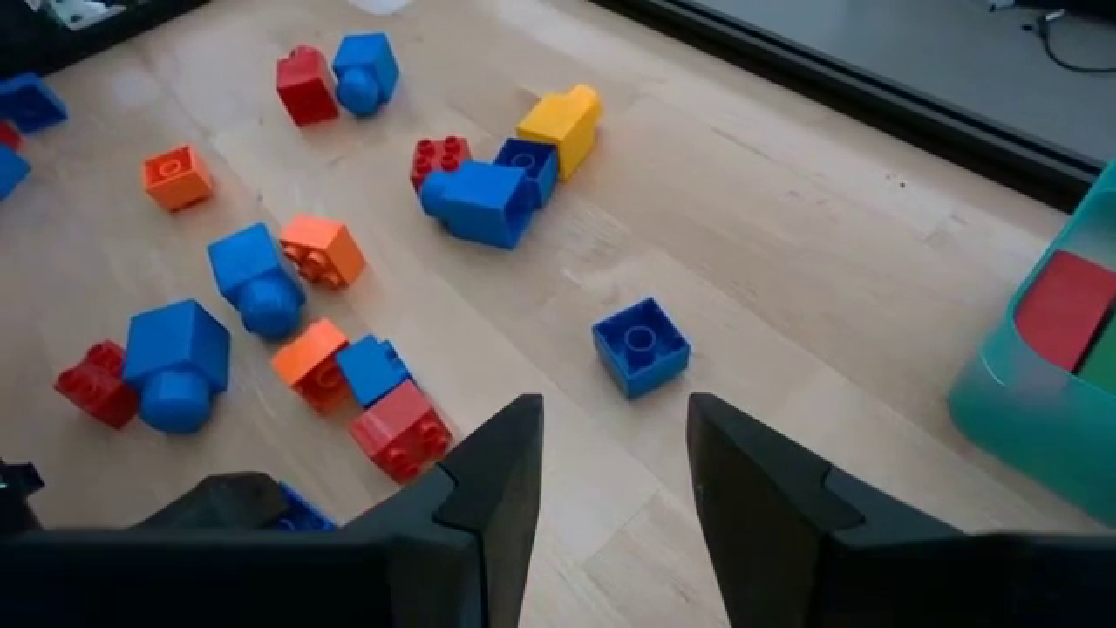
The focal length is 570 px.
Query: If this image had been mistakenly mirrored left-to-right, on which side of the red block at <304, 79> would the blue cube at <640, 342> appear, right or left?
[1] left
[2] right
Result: 1
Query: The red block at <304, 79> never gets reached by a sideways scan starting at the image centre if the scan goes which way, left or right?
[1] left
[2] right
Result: 2
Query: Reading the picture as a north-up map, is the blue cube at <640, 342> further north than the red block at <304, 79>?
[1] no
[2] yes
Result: 1
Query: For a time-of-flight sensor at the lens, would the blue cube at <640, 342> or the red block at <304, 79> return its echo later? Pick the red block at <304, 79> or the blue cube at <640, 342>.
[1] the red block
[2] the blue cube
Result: 1
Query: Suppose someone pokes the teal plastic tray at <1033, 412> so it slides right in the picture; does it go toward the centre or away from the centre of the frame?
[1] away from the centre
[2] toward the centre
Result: 1
